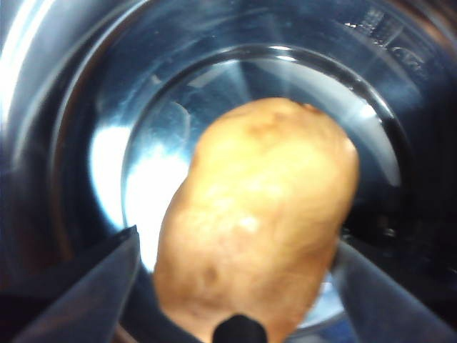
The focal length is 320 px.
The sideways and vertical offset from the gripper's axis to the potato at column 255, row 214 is 0.01 metres to the right and 0.03 metres up.
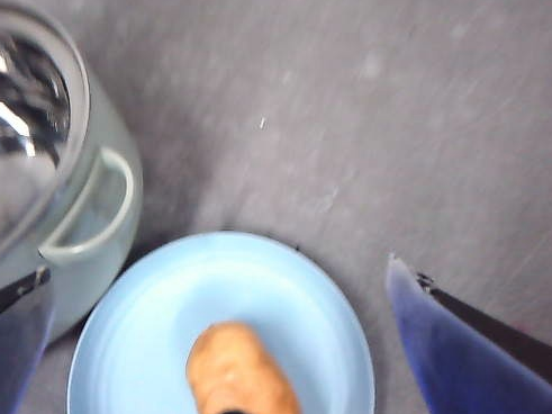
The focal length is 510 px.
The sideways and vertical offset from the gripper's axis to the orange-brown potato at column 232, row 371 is 0.00 metres to the right and 0.14 metres down.
